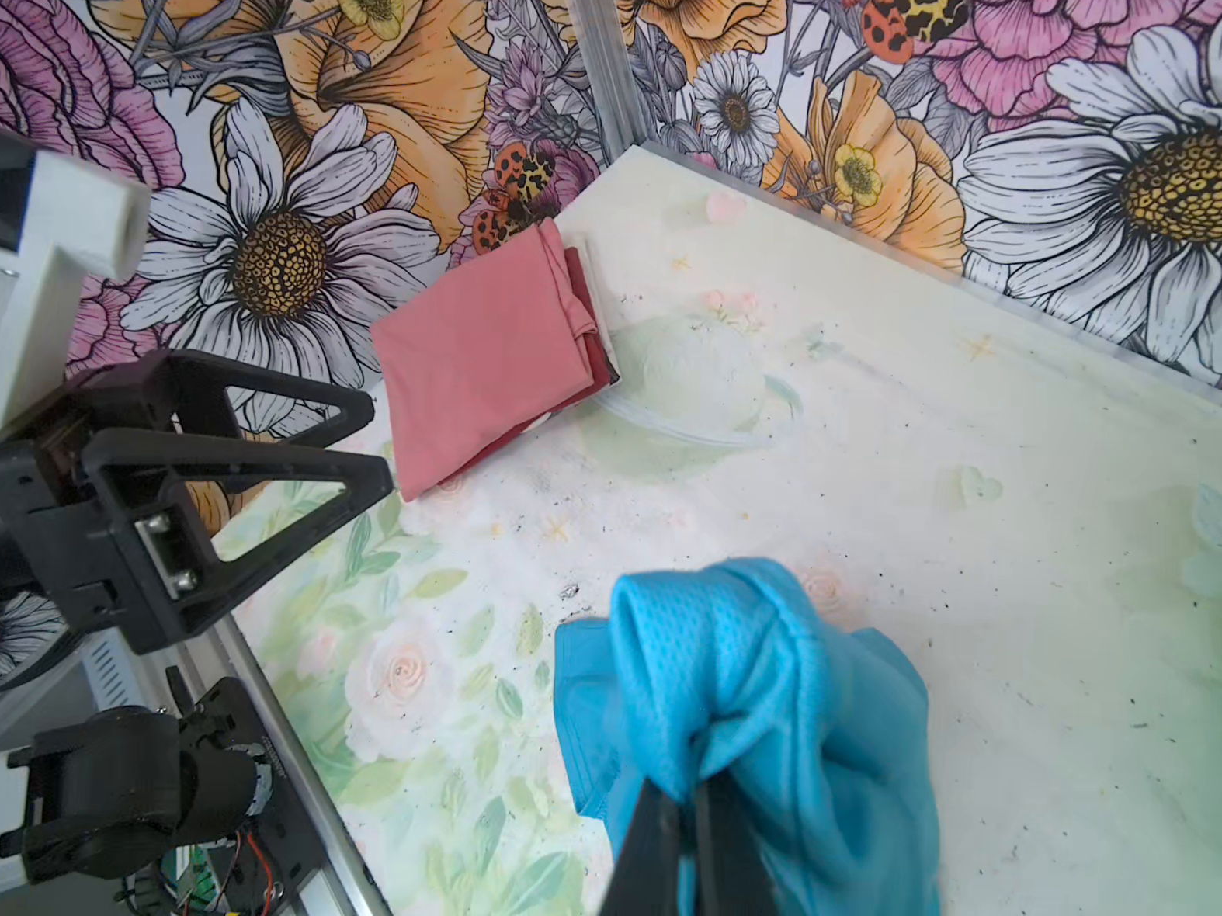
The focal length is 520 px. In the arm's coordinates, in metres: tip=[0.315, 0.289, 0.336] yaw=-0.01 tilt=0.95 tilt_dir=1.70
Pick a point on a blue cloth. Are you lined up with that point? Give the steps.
Blue cloth: at (713, 681)
Where the gripper would land, going straight down: (680, 775)
Gap right in the picture ~ 0.009 m
Gap up in the picture ~ 0.012 m
Picture right, in the arm's axes = (cos(yaw), sin(yaw)) = (cos(-0.01), sin(-0.01)) = (1.000, -0.010)
Picture up, in the arm's axes = (-sin(yaw), cos(yaw)) = (0.010, 1.000)
Move = gap right * picture right + gap up * picture up = 0.009 * (1.000, -0.010) + 0.012 * (0.010, 1.000) = (0.009, 0.012) m
Target = tip + move = (0.315, 0.289) + (0.009, 0.012) = (0.324, 0.301) m
Length of the move = sqrt(0.009**2 + 0.012**2) = 0.015 m
Lined up (within 0.02 m)? 0.015 < 0.02, so yes
